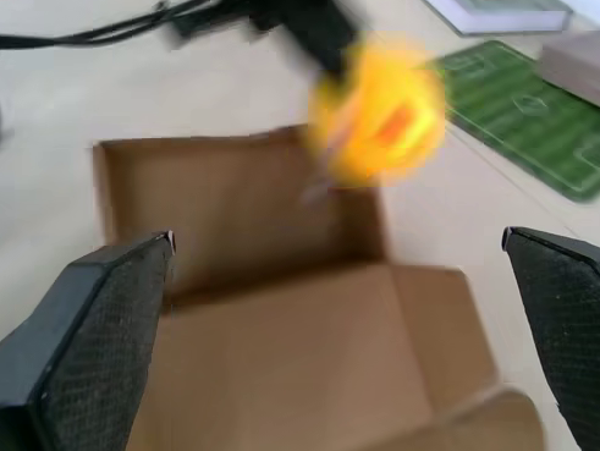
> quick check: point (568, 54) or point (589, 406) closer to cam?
point (589, 406)
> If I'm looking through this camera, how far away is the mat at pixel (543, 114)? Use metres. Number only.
0.481
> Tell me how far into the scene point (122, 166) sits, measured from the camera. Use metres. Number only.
0.254
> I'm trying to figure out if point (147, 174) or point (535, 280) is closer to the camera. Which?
point (535, 280)
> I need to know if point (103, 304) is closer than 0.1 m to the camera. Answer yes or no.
yes
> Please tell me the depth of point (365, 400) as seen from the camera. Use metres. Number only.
0.250
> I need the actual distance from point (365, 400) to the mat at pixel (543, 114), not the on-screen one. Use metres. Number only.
0.378
